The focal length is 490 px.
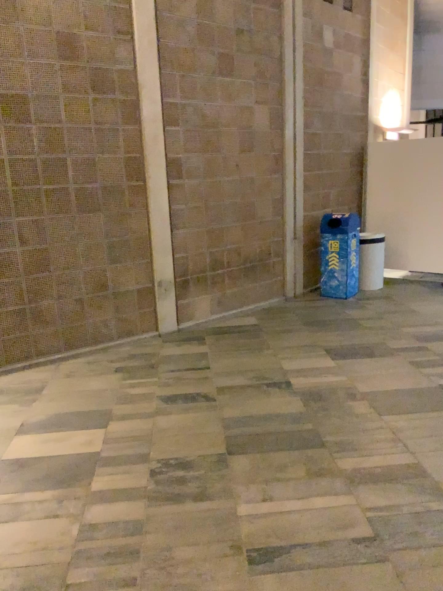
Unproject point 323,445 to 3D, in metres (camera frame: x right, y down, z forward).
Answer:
(0.61, 0.94, 2.93)

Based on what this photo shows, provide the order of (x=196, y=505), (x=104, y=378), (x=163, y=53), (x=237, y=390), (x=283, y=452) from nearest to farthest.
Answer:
(x=196, y=505)
(x=283, y=452)
(x=237, y=390)
(x=104, y=378)
(x=163, y=53)

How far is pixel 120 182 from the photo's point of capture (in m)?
4.61

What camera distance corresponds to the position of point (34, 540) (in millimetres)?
2270

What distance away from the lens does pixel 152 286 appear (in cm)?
493

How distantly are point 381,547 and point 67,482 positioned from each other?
164 cm

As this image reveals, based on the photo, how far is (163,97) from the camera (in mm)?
4734

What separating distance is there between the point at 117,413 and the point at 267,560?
5.50ft

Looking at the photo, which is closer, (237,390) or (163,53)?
(237,390)

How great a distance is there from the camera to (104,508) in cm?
246

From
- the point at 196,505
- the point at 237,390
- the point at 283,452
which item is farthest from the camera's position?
the point at 237,390

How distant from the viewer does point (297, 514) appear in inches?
92.5

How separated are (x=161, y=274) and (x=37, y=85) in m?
2.01

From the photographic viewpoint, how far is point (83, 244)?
4508 millimetres

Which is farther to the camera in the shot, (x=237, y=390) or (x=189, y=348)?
(x=189, y=348)

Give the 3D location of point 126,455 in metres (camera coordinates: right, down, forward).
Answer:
(-0.56, 0.99, 2.93)

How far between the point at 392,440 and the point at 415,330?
6.85 feet

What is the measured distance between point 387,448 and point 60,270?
309cm

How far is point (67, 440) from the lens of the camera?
3.11 metres

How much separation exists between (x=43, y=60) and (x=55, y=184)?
3.30 feet

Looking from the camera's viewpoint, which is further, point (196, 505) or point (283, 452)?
point (283, 452)

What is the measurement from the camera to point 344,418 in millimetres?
3232

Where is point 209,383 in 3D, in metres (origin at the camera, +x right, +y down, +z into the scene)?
(-0.08, 0.75, 3.88)
